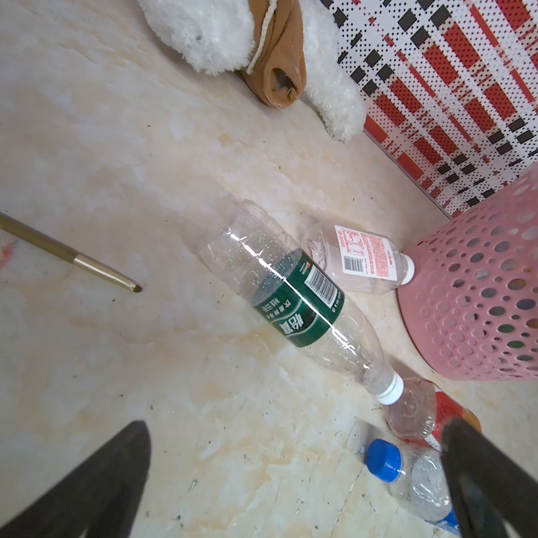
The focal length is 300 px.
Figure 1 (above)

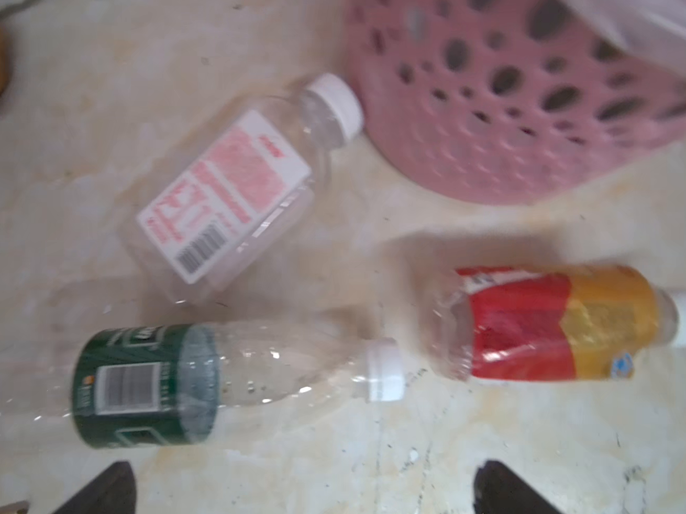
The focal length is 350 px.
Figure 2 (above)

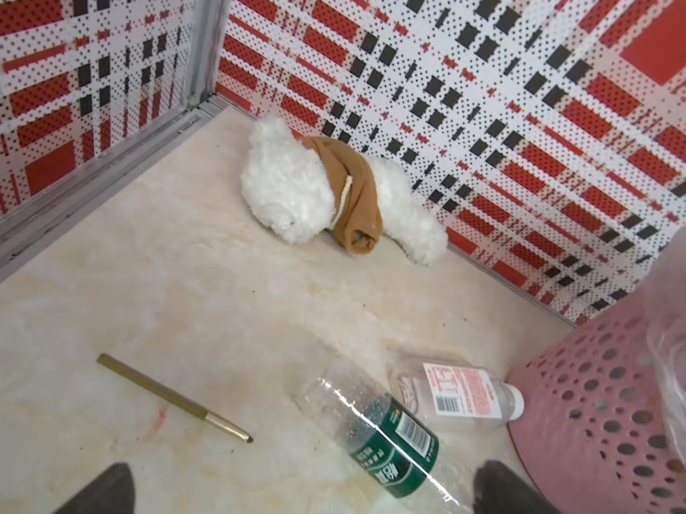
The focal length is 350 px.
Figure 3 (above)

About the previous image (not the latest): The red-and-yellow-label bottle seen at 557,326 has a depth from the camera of 17 cm.
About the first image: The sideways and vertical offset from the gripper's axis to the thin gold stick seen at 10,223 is 18 cm to the left and 3 cm up.
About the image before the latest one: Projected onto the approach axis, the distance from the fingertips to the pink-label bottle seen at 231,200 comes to 13 cm.
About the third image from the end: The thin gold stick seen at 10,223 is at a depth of 19 cm.
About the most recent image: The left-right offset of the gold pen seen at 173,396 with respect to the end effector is 11 cm to the left.
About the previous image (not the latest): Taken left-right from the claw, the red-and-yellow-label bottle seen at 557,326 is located 12 cm to the right.
